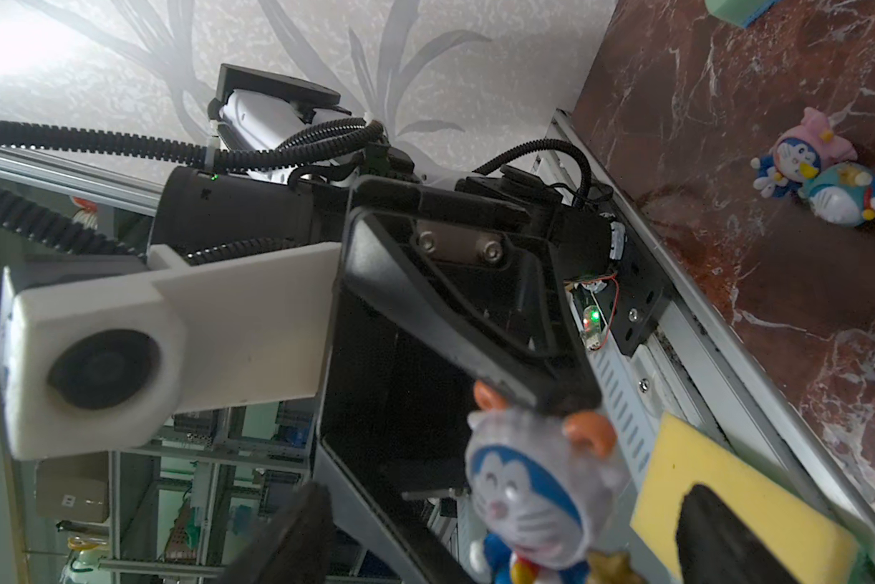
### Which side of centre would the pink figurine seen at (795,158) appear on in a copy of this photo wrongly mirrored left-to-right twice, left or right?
right

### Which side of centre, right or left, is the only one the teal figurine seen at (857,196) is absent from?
left

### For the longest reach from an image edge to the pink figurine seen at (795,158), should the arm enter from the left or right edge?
left

